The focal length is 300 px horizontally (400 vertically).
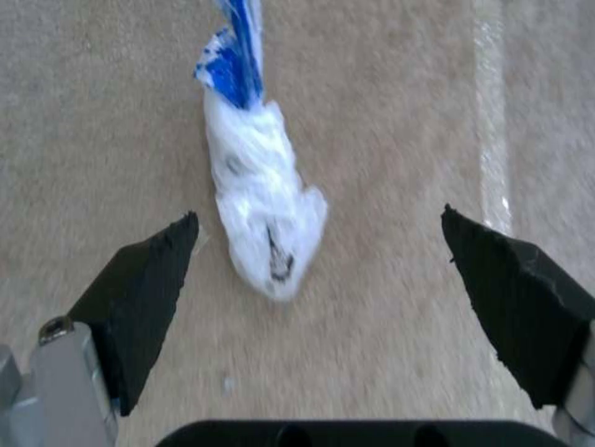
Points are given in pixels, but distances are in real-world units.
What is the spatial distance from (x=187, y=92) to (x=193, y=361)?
142mm

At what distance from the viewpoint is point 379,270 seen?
258 mm

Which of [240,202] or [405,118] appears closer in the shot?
[240,202]

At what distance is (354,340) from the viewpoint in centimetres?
24.7

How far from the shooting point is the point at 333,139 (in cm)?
25.1

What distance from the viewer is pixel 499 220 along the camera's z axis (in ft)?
1.002

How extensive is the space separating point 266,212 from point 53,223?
13.2 centimetres

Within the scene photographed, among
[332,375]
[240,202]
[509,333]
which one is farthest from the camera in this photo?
[332,375]

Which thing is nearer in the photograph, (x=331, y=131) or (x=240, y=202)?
(x=240, y=202)

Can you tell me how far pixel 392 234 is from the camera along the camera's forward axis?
0.264m

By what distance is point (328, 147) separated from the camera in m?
0.249

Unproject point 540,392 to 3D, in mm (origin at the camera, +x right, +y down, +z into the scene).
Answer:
(63, 34, 79)

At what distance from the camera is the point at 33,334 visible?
0.591 feet

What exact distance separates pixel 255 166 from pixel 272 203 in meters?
0.020

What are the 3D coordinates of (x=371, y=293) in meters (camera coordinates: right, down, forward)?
(0.062, 0.046, 0.254)

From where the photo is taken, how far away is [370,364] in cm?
25.0

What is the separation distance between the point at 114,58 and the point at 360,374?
25.2 cm

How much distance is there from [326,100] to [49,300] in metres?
0.218

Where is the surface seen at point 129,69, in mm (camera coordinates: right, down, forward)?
(-115, -77, 205)

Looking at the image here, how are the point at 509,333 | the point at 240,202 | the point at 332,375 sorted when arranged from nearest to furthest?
1. the point at 509,333
2. the point at 240,202
3. the point at 332,375

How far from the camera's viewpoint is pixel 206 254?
0.214 meters

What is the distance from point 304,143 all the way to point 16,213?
189 millimetres

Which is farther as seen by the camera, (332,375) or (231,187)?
(332,375)
